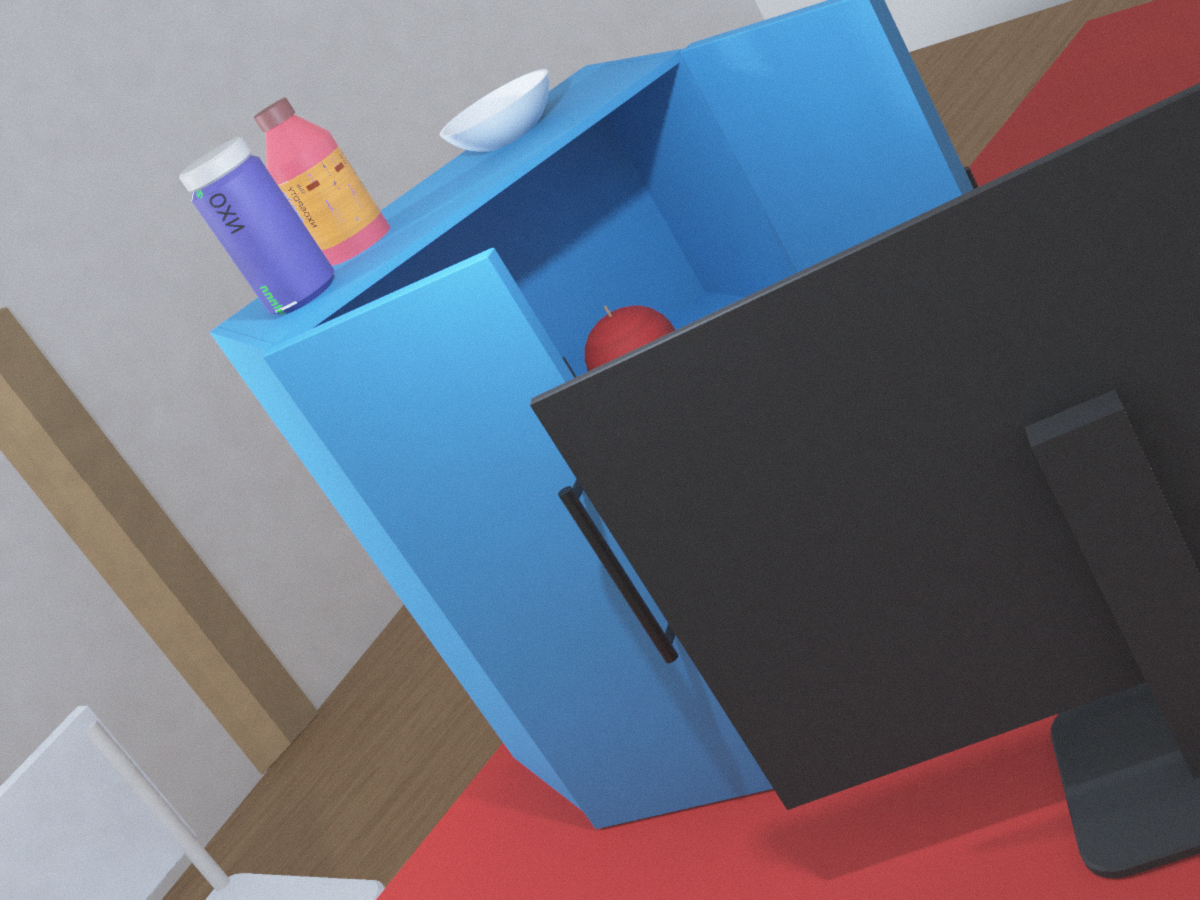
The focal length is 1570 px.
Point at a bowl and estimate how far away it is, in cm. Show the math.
Location: (503, 121)
Edges: (455, 145), (548, 89)
Apparent size = sqrt((548 - 455)^2 + (145 - 89)^2) = 109 px
True size: about 8.8 cm
Depth = focal length * true size / apparent size = 1570 * 8.8 / 109 = 126.8 cm
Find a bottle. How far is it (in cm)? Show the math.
Location: (320, 183)
Edges: (269, 106), (364, 249)
Apparent size = sqrt((364 - 269)^2 + (249 - 106)^2) = 172 px
True size: about 13.0 cm
Depth = focal length * true size / apparent size = 1570 * 13.0 / 172 = 118.7 cm
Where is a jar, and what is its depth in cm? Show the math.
Location: (258, 227)
Edges: (208, 153), (307, 302)
Apparent size = sqrt((307 - 208)^2 + (302 - 153)^2) = 179 px
True size: about 12.9 cm
Depth = focal length * true size / apparent size = 1570 * 12.9 / 179 = 113.1 cm
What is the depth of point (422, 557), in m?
1.190
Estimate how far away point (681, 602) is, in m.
1.009
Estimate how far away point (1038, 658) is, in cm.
100.4
